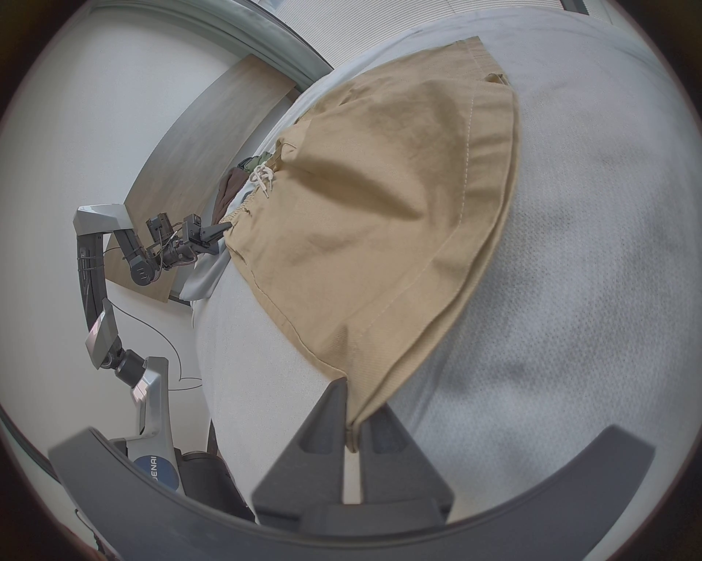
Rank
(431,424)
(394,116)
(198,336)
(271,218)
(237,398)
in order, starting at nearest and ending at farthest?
1. (431,424)
2. (394,116)
3. (237,398)
4. (271,218)
5. (198,336)

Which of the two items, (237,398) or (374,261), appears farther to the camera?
(237,398)

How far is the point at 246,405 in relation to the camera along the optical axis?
0.157 meters

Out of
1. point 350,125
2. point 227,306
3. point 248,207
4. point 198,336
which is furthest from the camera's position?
point 198,336

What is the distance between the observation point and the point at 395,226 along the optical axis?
112 millimetres

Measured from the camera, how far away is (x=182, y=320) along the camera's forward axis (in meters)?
0.796

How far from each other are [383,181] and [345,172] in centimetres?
4.2

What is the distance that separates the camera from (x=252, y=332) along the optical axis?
0.190 metres

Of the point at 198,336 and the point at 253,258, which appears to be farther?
the point at 198,336

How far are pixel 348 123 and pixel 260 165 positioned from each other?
1.022 ft

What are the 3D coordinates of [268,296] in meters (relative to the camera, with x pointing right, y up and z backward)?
(-0.085, -0.016, -0.187)

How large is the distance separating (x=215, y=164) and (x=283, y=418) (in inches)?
44.14

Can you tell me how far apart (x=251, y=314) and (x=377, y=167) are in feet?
0.650

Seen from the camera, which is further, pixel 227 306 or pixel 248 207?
pixel 248 207

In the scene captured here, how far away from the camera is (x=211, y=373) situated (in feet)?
0.826

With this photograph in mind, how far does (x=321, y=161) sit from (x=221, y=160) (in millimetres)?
1010

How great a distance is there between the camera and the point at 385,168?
0.357ft

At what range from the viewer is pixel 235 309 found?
0.248 metres

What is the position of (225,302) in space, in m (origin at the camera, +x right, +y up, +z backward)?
(-0.217, -0.036, -0.292)

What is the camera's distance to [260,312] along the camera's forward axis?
192 millimetres

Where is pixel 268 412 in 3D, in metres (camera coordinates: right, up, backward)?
(-0.069, -0.110, -0.132)

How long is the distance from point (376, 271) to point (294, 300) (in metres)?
0.079

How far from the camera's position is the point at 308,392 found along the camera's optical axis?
0.372 ft
